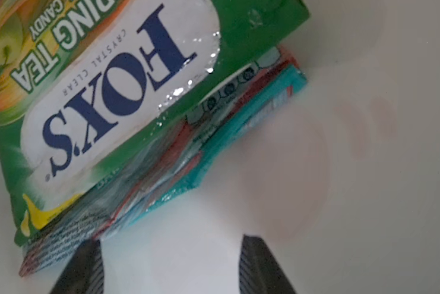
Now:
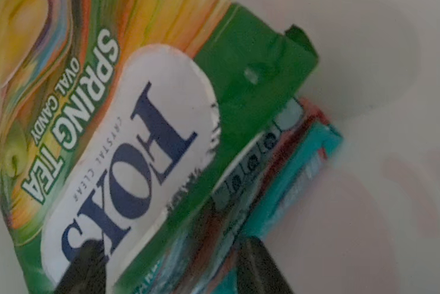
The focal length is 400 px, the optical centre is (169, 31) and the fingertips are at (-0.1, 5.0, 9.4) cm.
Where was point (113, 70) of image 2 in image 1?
out of view
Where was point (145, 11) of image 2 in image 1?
out of view
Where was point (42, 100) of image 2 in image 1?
[47, 1]
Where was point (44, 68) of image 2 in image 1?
out of view
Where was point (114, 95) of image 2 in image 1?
[123, 10]
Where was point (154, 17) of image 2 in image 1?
out of view
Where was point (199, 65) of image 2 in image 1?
out of view
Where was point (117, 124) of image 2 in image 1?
[120, 35]
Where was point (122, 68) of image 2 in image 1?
out of view
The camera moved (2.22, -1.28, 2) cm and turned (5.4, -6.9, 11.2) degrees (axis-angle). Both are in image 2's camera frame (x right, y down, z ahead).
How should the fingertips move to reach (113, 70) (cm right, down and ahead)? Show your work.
Same point in image 1: out of view, so can't triangulate
Estimated depth ≈ 11.9 cm
Right of the camera = (x - centre x) × depth / focal length = (113 - 169) × 11.9 / 400 = -1.7 cm
Down from the camera = (y - centre y) × depth / focal length = (70 - 31) × 11.9 / 400 = 1.2 cm
From the fingertips = (right, down, depth) - fingertips = (-1.7, 1.2, 11.9) - (-0.1, 5.0, 9.4) = (-1.6, -3.8, 2.5) cm
Between the fingers? no
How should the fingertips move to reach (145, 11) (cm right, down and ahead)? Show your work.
Same point in image 1: out of view, so can't triangulate
Estimated depth ≈ 11.5 cm
Right of the camera = (x - centre x) × depth / focal length = (145 - 169) × 11.5 / 400 = -0.7 cm
Down from the camera = (y - centre y) × depth / focal length = (11 - 31) × 11.5 / 400 = -0.6 cm
From the fingertips = (right, down, depth) - fingertips = (-0.7, -0.6, 11.5) - (-0.1, 5.0, 9.4) = (-0.6, -5.6, 2.1) cm
Between the fingers? no
